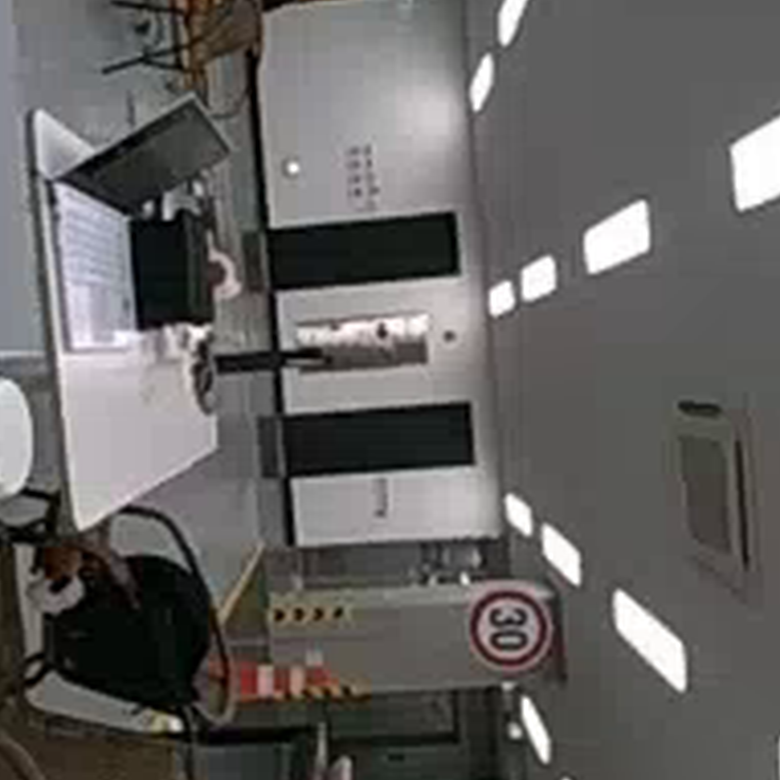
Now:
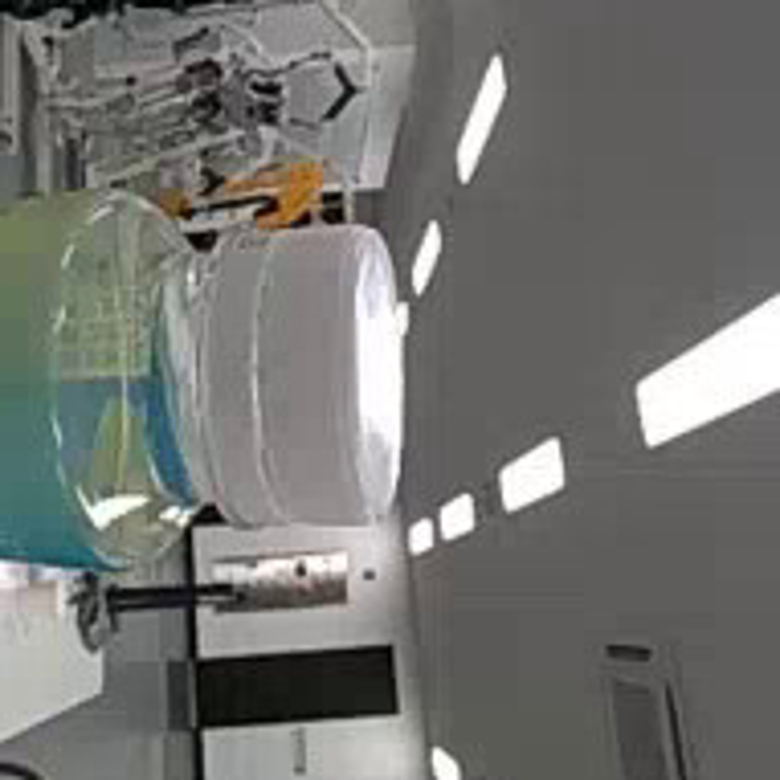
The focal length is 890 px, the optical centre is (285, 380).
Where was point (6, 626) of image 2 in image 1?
[144, 396]
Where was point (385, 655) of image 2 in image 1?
[463, 411]
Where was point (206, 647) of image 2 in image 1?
[292, 405]
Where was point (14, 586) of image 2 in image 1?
[147, 362]
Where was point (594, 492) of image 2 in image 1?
[680, 255]
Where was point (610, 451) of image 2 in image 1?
[700, 214]
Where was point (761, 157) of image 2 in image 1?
out of view
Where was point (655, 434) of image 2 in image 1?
[748, 197]
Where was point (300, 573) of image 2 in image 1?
[381, 335]
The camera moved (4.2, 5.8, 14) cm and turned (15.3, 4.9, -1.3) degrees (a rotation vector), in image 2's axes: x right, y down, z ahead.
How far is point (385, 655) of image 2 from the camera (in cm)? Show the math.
Match in image 1: (463, 411)
Lens distortion: small
Corrected for the turn = (463, 411) rotated by (-15.3, -4.9, 1.3) degrees = (387, 658)
Parallax in y = 658 - 655 = 3 px, too small to triangulate
Estimated depth: about 740.4 cm
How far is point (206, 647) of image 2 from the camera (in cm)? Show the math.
Match in image 1: (292, 405)
Lens distortion: small
Corrected for the turn = (292, 405) rotated by (-15.3, -4.9, 1.3) degrees = (210, 650)
Parallax in x = 210 - 206 = 4 px, too small to triangulate
Estimated depth: about 738.3 cm
